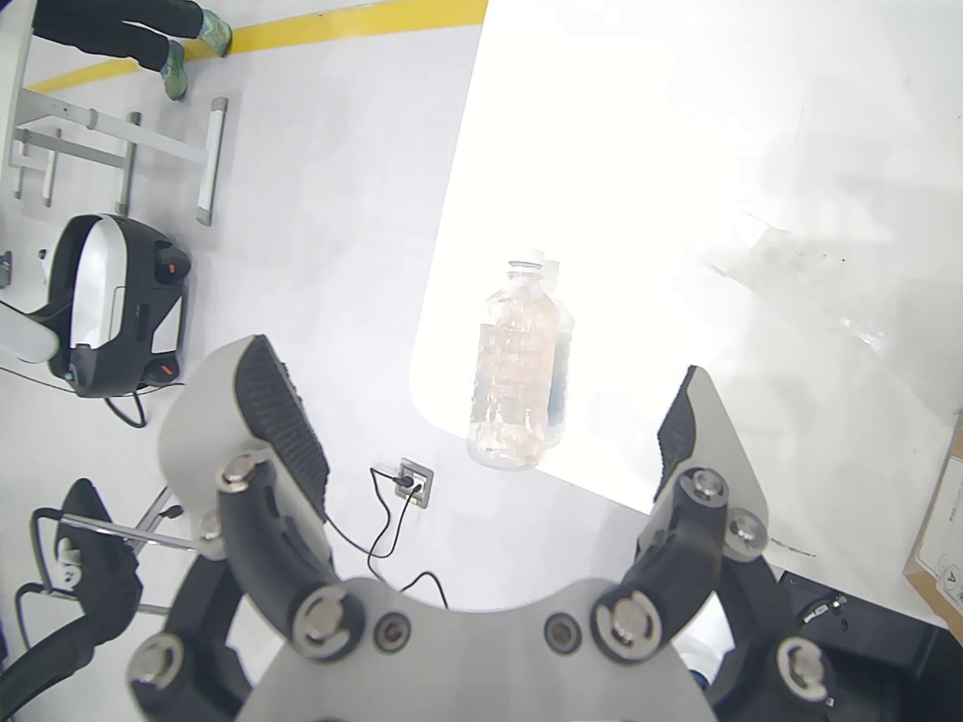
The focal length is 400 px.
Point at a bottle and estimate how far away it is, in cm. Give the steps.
Position in the image: (520, 319)
Opposite edges: (503, 469), (527, 253)
Apparent span = sqrt((527 - 503)^2 + (469 - 253)^2) = 217 px
Physical span: about 18.6 cm
Depth = focal length * physical span / apparent span = 400 * 18.6 / 217 = 34.3 cm
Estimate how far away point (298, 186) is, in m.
1.320
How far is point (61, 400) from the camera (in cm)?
211.1
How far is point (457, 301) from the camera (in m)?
0.401
